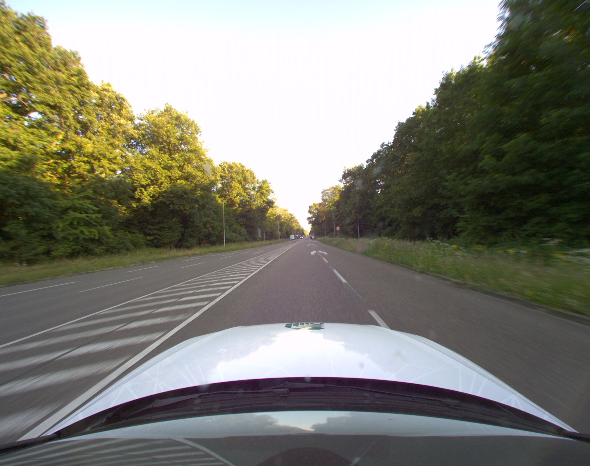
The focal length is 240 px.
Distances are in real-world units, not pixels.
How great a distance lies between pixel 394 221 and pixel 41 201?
36.1 m

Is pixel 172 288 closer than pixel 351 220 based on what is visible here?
Yes

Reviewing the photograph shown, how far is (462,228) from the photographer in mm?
16432

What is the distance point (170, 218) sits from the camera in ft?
107

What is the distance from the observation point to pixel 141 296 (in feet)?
23.4

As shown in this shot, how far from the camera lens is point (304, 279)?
28.5 feet

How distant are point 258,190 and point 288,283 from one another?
5813cm

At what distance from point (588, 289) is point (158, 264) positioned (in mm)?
24152

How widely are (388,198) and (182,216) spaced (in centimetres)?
3117

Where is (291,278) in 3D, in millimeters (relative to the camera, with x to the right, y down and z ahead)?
(-138, 1679, 8868)

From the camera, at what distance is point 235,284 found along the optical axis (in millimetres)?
8117

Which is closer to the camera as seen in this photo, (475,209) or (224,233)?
(475,209)

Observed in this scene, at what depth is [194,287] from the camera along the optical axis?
25.9 ft

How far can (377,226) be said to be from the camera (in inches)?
1412

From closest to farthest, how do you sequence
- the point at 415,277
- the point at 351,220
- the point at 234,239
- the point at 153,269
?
the point at 415,277 < the point at 153,269 < the point at 351,220 < the point at 234,239

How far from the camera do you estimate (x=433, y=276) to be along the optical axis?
8.55m

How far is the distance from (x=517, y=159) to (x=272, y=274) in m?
11.9

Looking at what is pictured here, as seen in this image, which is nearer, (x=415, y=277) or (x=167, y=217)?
(x=415, y=277)

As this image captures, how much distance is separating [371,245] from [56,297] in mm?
16505

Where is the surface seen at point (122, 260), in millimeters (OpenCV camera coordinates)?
(-14708, 2323, 20788)

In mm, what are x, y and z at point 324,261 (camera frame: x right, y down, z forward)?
(1821, 1764, 14835)

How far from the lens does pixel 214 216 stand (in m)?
43.1

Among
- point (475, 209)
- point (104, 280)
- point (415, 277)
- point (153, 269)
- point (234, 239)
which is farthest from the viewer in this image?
point (234, 239)
